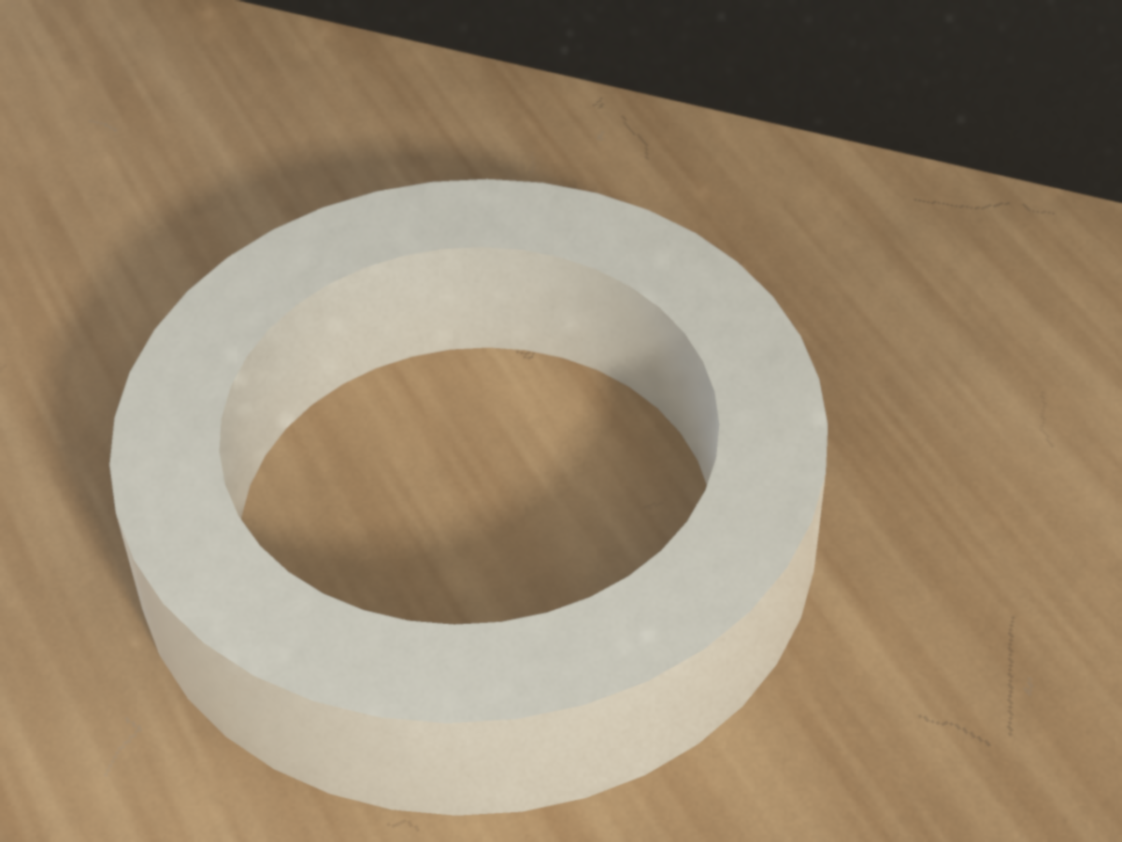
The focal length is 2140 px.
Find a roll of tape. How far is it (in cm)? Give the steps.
Location: (477, 683)
Edge pixels: (111, 473), (819, 520)
Apparent size = sqrt((819 - 111)**2 + (520 - 473)**2) = 710 px
True size ~ 10.6 cm
Depth = focal length * true size / apparent size = 2140 * 10.6 / 710 = 31.9 cm
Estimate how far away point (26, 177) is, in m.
0.400
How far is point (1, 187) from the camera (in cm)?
39.8
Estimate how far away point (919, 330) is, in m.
0.370
